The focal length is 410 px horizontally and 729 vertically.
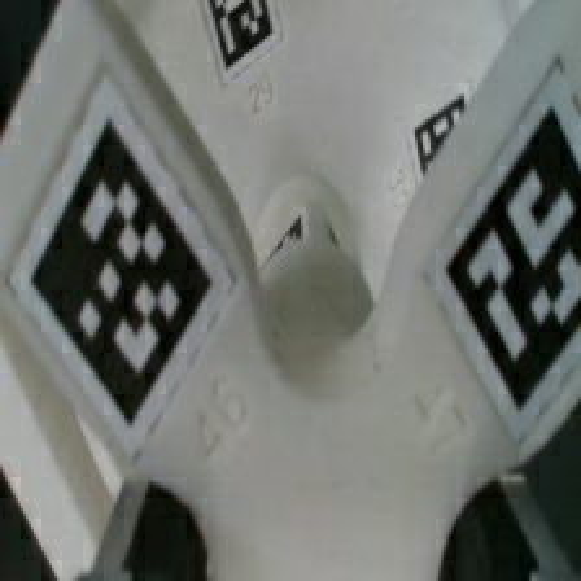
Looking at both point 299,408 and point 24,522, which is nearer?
point 299,408

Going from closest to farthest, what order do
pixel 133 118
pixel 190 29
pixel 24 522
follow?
pixel 133 118
pixel 190 29
pixel 24 522

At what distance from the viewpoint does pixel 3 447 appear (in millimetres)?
163

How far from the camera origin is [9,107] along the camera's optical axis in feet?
0.53

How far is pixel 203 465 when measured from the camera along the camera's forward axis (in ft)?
0.23

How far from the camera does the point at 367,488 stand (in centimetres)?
7.2

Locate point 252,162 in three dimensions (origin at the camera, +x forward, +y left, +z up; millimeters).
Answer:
(165, 17, 28)

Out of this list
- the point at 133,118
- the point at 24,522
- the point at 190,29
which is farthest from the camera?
the point at 24,522

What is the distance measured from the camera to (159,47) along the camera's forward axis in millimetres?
155

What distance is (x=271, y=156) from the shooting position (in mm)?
165

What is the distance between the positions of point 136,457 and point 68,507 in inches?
4.95

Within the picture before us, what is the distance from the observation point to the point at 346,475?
0.07 metres

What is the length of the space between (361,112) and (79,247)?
123 millimetres

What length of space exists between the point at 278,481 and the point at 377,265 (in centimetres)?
11.3

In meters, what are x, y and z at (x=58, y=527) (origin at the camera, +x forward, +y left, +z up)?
(0.171, 0.098, -0.057)

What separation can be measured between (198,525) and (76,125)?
4.2 cm

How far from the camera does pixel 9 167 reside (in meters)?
0.06

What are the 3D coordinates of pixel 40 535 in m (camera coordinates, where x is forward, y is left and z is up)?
(0.170, 0.106, -0.058)

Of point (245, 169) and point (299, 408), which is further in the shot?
point (245, 169)

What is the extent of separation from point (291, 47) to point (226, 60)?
2.5 centimetres

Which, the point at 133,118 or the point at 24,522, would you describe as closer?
the point at 133,118

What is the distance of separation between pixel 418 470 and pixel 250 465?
2.9 centimetres

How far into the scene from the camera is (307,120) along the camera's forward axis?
163 millimetres
